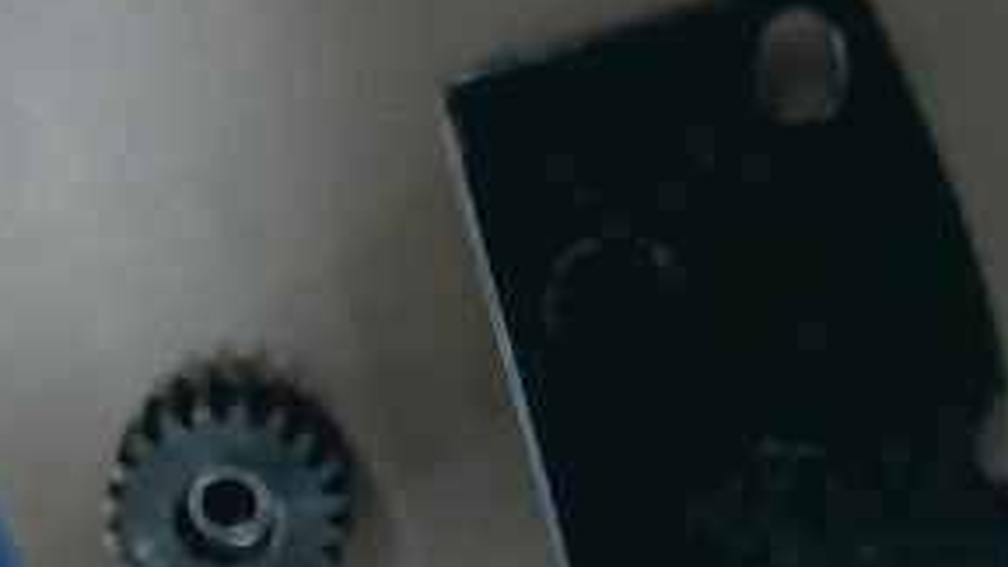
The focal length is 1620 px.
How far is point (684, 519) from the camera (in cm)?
14.3
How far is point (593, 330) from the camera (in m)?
0.137
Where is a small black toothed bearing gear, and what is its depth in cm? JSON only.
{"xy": [225, 498], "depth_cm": 14.5}
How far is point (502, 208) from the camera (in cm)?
13.3
